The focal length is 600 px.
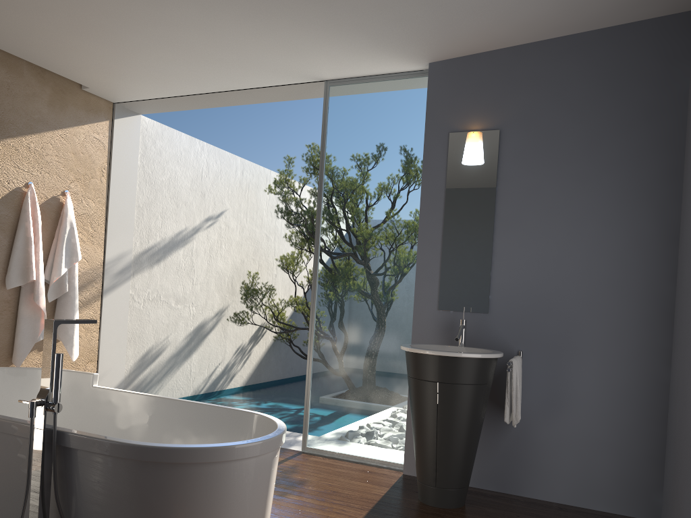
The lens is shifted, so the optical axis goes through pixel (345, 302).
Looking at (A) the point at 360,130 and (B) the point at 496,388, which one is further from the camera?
(A) the point at 360,130

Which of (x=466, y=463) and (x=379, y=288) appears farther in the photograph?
(x=379, y=288)

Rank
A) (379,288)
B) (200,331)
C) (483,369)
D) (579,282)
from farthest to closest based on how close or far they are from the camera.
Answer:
1. (200,331)
2. (379,288)
3. (579,282)
4. (483,369)

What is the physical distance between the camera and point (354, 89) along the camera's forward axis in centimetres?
471

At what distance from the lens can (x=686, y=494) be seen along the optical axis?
8.55 feet

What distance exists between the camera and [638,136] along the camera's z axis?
148 inches

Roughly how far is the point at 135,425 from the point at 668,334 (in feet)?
10.6

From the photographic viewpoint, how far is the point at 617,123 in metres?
3.82

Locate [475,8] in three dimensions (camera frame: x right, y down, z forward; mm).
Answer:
(782, -1770, 3594)

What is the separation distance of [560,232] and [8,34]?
413 cm

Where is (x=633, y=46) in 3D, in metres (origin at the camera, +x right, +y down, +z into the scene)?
(1.83, -1.63, 3.79)

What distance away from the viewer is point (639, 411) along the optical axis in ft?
12.2

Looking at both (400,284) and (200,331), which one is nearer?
(400,284)

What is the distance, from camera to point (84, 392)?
139 inches

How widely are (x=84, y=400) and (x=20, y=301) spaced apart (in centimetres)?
190

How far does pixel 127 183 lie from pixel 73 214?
31.4 inches

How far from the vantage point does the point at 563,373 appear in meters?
3.92

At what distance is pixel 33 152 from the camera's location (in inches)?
197

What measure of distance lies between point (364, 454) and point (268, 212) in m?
4.65

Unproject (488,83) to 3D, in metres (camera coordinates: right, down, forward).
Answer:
(1.00, -1.52, 4.16)

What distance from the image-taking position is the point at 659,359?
369 cm

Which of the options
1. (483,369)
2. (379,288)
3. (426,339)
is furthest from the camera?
(379,288)

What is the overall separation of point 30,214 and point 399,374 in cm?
329
